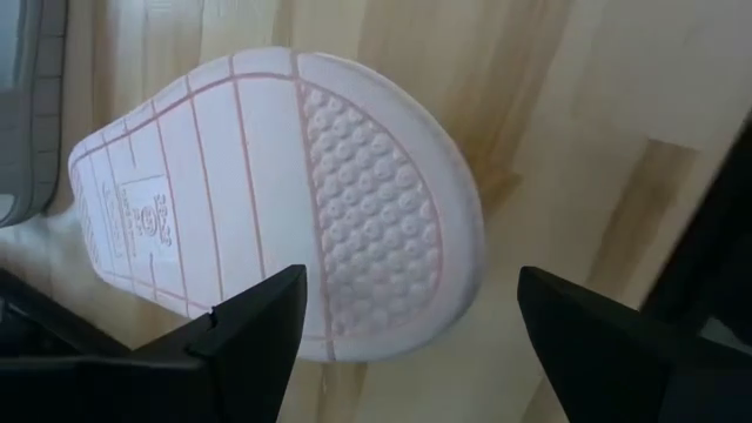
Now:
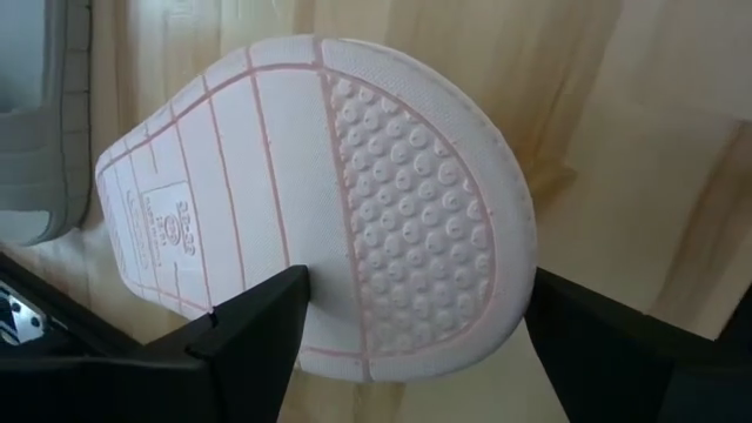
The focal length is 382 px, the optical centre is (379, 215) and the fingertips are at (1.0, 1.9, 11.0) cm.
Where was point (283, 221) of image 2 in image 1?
[257, 216]
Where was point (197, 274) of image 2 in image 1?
[173, 264]
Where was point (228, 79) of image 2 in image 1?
[211, 82]
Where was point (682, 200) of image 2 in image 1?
[606, 203]
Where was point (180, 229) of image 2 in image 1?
[157, 221]
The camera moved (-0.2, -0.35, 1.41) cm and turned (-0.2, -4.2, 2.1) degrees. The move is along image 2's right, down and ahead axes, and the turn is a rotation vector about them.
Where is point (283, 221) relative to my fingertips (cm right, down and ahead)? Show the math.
Same point in image 1: (257, 216)
Lens distortion: small, but the point shifts too little to triangulate reliably
Depth by eye ~ 11.2 cm
Right of the camera = (x - centre x) * depth / focal length = (283 - 379) * 11.2 / 382 = -2.8 cm
Down from the camera = (y - centre y) * depth / focal length = (221 - 215) * 11.2 / 382 = 0.2 cm
From the fingertips = (right, down, depth) - fingertips = (-2.8, 0.2, 11.2) - (1.0, 1.9, 11.0) = (-3.8, -1.7, 0.2) cm
Between the fingers? maybe
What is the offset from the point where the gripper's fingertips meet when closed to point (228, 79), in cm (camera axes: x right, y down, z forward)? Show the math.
Same point in image 1: (211, 82)
Lens distortion: small
Corrected for the turn = (211, 82) rotated by (0.2, 4.2, -2.1) degrees = (239, 90)
Disparity in x = 239 - 228 = 11 px
Pixels from centre = 239 - 379 = -140 px
Depth = (focal length * move right - pixels from centre * move ahead) / disparity = (382 * (-0.2) - (-140) * 1.41) / 11 = (-76.4 - (-197.4)) / 11 = 121 / 11 = 11.0 cm
Right of the camera = (x - centre x) * depth / focal length = (228 - 379) * 11.0 / 382 = -4.3 cm
Down from the camera = (y - centre y) * depth / focal length = (79 - 215) * 11.0 / 382 = -3.9 cm
From the fingertips = (right, down, depth) - fingertips = (-4.3, -3.9, 11.0) - (1.0, 1.9, 11.0) = (-5.3, -5.8, 0.0) cm
Between the fingers? no
